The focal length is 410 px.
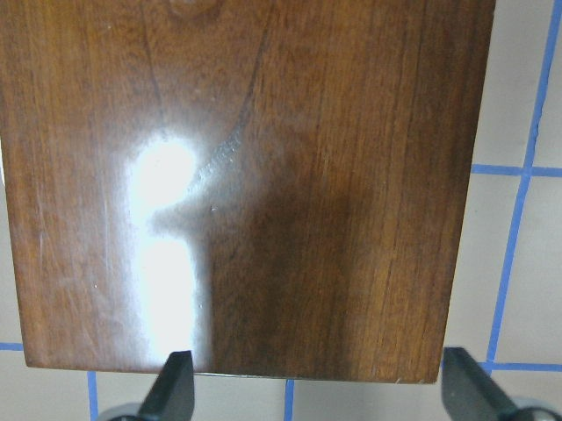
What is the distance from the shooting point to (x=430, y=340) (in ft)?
0.823

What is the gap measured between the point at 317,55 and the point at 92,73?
0.117m

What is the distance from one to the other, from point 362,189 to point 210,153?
8.6 cm

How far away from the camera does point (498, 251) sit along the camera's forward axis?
46.0 centimetres

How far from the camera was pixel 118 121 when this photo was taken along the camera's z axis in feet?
0.714

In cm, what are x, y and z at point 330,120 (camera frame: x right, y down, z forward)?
(2.5, -4.9, 21.9)

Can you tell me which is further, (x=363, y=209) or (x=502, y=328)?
(x=502, y=328)

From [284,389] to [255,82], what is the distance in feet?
1.322

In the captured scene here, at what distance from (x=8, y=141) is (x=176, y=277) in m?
0.117

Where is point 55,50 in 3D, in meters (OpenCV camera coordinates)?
(-0.117, -0.083, 0.209)

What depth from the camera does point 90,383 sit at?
19.51 inches

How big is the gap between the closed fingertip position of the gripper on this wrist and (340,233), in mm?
89

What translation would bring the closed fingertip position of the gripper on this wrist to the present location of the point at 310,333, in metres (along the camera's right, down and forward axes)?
(0.004, 0.017, 0.089)

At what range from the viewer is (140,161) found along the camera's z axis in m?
0.223

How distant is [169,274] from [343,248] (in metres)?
0.103

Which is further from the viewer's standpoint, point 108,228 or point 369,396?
point 369,396

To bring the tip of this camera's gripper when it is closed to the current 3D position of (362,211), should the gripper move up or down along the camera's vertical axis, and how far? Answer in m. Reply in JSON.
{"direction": "up", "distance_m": 0.058}

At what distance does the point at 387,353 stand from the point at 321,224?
94 millimetres

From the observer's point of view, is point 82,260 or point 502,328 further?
point 502,328

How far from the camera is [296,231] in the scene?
0.233m

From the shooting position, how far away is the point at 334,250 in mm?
236

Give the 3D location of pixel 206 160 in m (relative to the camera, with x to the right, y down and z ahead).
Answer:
(-0.042, -0.029, 0.223)

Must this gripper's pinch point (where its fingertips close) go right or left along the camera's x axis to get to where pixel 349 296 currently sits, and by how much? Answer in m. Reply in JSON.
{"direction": "right", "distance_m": 0.027}

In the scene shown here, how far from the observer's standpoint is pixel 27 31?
206mm

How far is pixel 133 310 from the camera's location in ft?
0.801

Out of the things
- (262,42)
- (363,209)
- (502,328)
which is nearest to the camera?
(262,42)

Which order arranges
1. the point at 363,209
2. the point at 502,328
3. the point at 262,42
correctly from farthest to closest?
the point at 502,328
the point at 363,209
the point at 262,42
